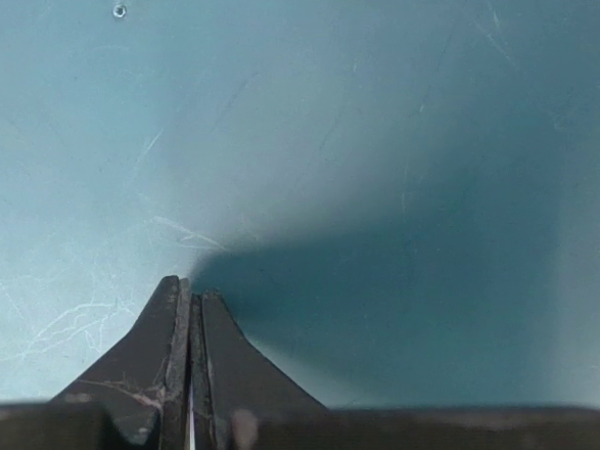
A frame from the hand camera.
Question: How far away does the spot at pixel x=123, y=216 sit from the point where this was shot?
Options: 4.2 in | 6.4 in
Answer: 6.4 in

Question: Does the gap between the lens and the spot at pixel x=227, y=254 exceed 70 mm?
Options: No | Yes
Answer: Yes

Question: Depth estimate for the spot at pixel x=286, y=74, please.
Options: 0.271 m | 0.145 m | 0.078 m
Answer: 0.145 m

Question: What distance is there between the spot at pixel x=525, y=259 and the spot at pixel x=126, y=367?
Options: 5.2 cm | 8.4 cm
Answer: 8.4 cm

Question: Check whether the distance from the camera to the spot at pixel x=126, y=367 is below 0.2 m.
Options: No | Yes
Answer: Yes

